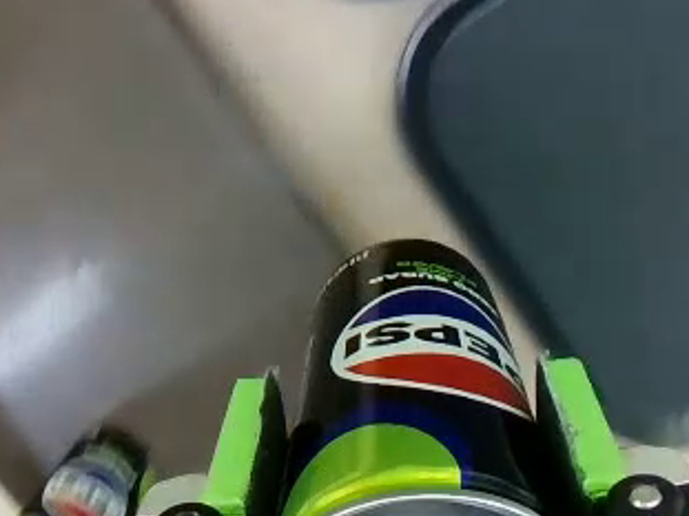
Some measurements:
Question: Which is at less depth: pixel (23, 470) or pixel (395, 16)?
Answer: That would be pixel (395, 16).

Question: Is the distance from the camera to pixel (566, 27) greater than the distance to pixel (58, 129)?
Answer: No

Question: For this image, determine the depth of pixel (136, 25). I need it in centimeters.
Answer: Somewhere near 37.4 centimetres.

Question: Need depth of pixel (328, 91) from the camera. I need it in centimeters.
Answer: Depth: 37.1 centimetres.

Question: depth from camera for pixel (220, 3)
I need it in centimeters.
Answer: That's 36.4 centimetres.

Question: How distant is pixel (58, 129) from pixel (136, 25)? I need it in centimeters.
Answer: Around 7.2 centimetres.

